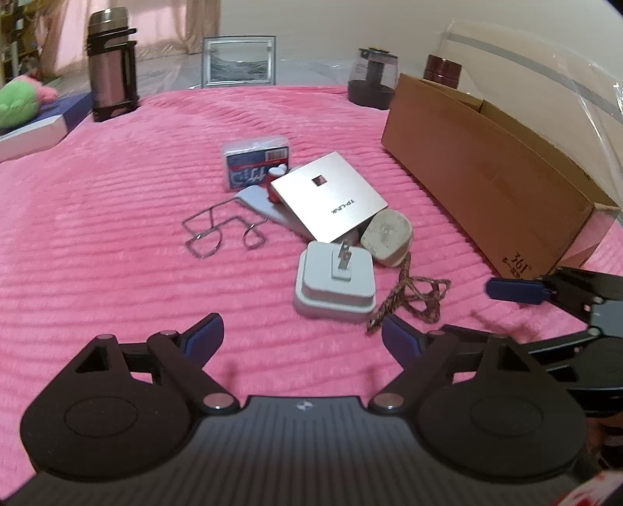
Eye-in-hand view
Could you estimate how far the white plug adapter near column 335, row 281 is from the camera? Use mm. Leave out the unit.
213
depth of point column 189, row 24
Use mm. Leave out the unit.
1393
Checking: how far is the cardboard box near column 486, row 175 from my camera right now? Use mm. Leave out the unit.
261
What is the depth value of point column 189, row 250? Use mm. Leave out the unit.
264
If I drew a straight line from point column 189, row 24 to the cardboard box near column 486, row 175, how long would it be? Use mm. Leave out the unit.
2037
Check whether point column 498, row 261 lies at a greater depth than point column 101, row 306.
Yes
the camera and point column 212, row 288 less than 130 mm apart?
No
